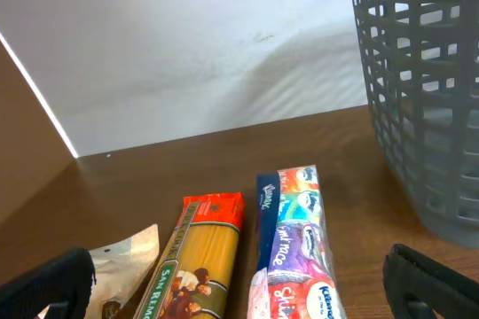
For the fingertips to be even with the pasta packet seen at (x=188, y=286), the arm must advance 11.5cm.
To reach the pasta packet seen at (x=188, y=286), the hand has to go left.
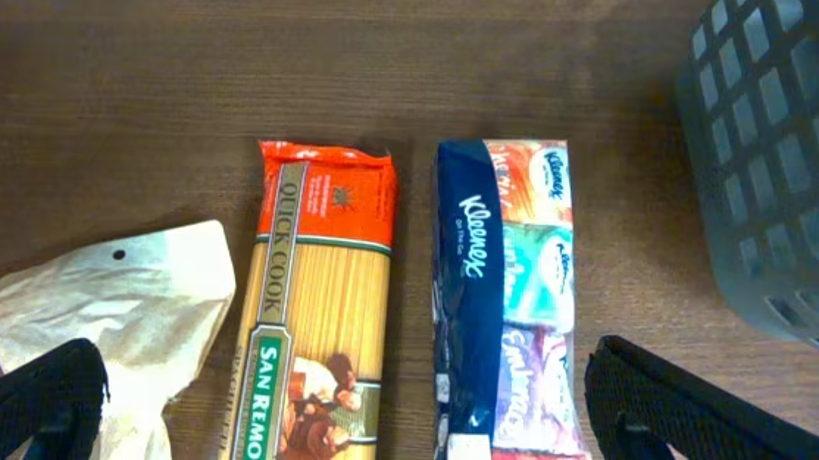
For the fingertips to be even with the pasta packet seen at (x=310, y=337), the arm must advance 13.3cm.
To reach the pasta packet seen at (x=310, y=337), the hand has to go left.
